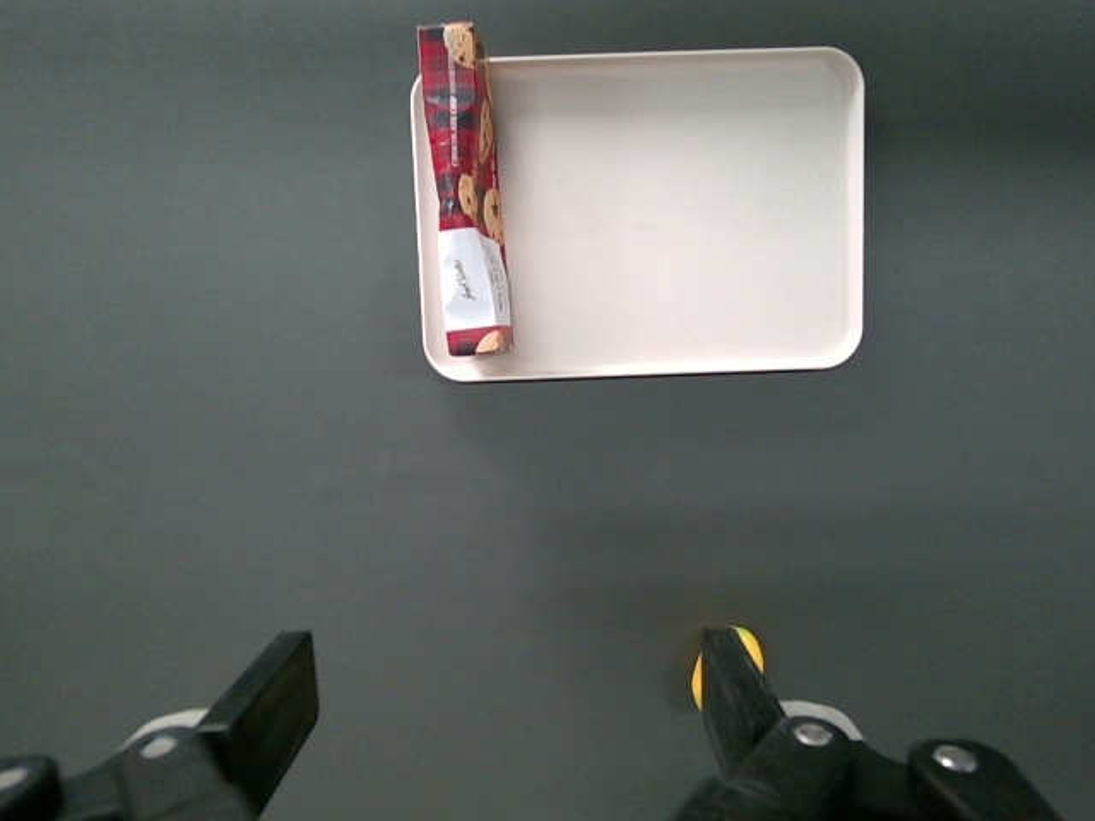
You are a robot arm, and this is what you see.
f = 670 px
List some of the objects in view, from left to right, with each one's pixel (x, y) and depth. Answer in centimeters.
1. red cookie box: [457, 100], 48.9 cm
2. white rectangular tray: [686, 212], 56.7 cm

